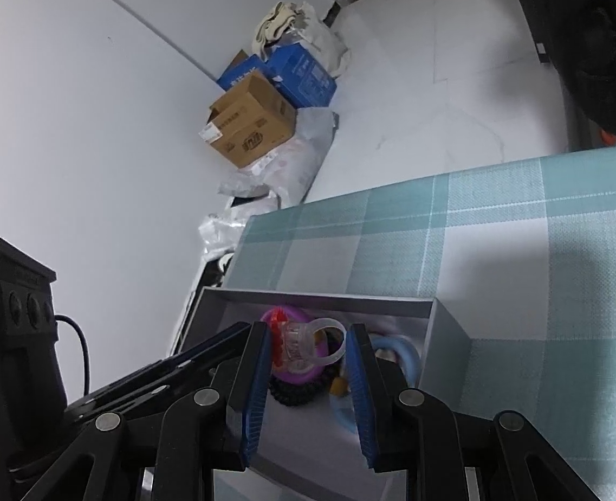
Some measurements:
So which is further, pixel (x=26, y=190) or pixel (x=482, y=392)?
pixel (x=26, y=190)
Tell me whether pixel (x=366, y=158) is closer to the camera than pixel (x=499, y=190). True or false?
false
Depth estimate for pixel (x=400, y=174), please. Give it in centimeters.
85.4 centimetres
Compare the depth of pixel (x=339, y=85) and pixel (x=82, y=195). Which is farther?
pixel (x=339, y=85)
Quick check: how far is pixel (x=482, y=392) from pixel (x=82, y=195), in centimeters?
105.9 centimetres
